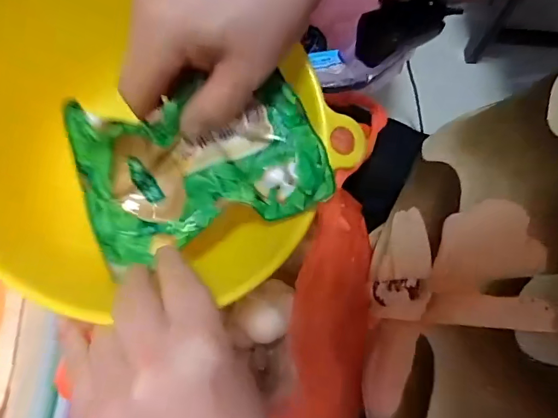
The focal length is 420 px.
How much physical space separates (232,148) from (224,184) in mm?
25

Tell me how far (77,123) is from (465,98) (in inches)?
32.58

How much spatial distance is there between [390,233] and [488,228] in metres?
0.09

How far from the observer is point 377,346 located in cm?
29.2

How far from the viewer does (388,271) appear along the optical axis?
0.30m

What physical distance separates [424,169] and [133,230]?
193 millimetres

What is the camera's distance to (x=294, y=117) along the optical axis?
254mm

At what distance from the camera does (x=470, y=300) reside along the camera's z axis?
22.6 cm

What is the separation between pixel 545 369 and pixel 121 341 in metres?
0.18

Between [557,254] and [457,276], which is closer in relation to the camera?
[557,254]

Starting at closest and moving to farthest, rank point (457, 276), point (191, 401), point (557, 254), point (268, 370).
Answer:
1. point (191, 401)
2. point (557, 254)
3. point (457, 276)
4. point (268, 370)

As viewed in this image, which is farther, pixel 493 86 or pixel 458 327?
pixel 493 86

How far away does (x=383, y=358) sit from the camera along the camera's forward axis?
282 millimetres

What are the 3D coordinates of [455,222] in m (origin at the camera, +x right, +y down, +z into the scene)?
(0.102, 0.008, 0.245)

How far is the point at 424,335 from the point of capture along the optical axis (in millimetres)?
251

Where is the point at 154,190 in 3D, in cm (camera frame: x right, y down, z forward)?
(-7.8, -1.1, 26.5)

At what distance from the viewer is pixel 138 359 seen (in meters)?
0.17

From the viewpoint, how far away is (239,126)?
25.2cm

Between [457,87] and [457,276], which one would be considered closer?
[457,276]

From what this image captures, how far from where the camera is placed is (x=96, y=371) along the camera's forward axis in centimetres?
19.1

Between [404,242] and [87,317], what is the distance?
0.20 meters

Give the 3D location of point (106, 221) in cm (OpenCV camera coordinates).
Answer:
(-10.9, 0.8, 26.8)

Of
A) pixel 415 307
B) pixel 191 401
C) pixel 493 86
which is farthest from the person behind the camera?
pixel 493 86
